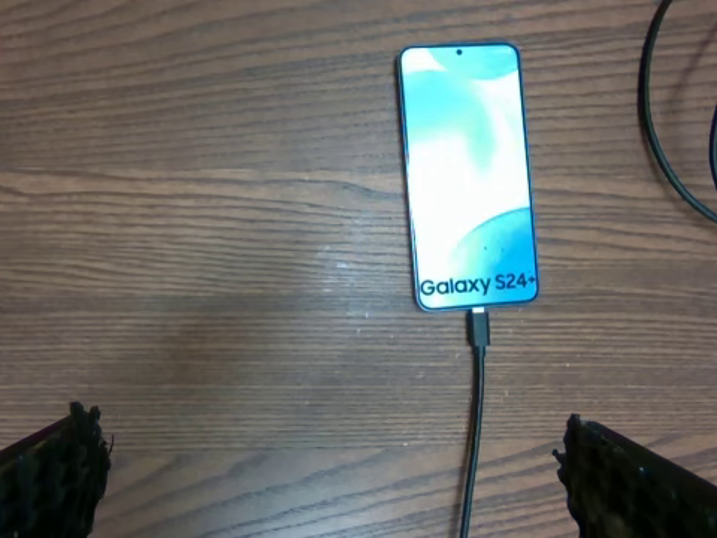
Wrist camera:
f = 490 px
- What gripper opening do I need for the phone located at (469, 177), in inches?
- approx. 2.9in
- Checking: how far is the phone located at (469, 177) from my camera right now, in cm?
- approx. 28.9cm
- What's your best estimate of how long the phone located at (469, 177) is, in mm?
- approx. 156mm
